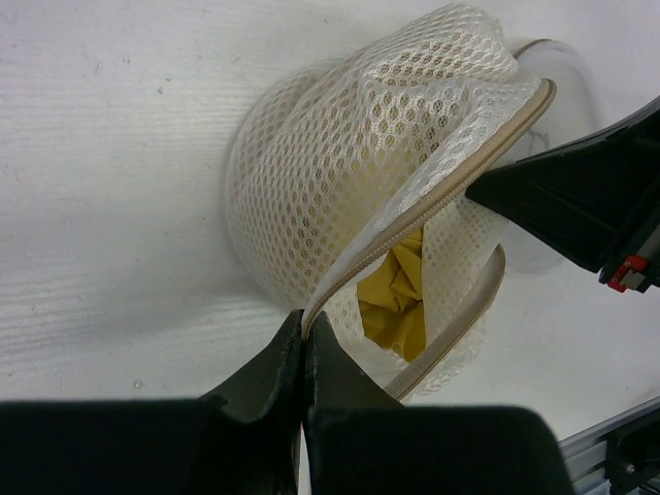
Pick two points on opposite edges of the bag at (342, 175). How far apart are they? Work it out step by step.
Physical size ≈ 16.2 cm
Edges: (234, 145), (506, 223)
Size in the image = √((506 − 234)² + (223 − 145)²) = 283 px
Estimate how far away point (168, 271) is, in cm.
20.0
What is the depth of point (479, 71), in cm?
15.5
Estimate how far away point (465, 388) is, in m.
0.301
